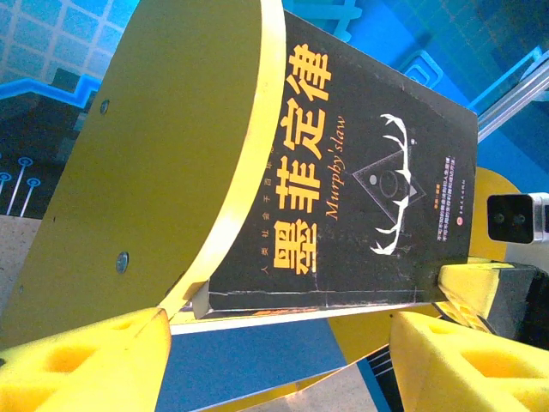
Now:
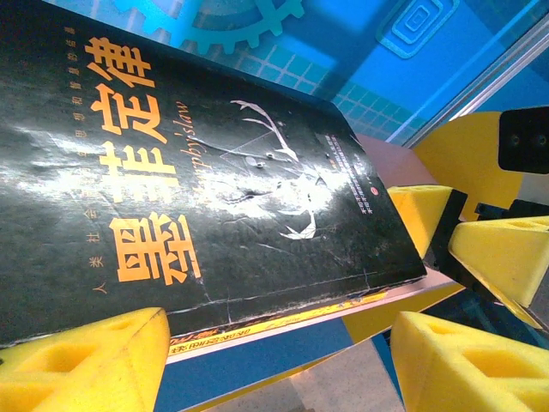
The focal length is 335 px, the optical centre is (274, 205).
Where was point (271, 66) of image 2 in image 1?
hidden
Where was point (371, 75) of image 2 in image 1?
hidden
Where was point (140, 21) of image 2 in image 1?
hidden
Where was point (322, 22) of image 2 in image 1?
hidden
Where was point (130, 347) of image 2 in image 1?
on the gripper
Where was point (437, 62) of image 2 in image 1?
hidden
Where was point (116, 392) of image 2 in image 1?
on the gripper
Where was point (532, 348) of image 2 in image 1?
on the gripper
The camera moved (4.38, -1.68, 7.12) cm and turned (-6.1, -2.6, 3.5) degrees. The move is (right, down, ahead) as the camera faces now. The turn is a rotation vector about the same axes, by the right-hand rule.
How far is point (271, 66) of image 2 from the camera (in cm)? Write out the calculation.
Match in image 1: hidden, so can't triangulate
Estimated depth ≈ 50.1 cm
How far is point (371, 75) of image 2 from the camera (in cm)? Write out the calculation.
Match in image 1: hidden, so can't triangulate
Estimated depth ≈ 58.9 cm
